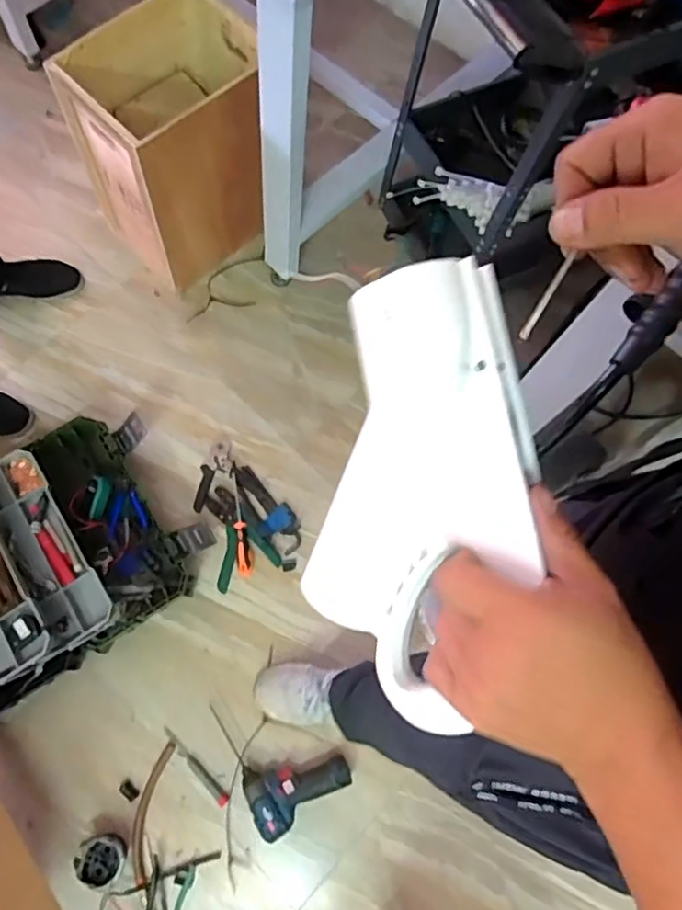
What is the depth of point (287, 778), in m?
1.10
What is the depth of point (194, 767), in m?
1.14
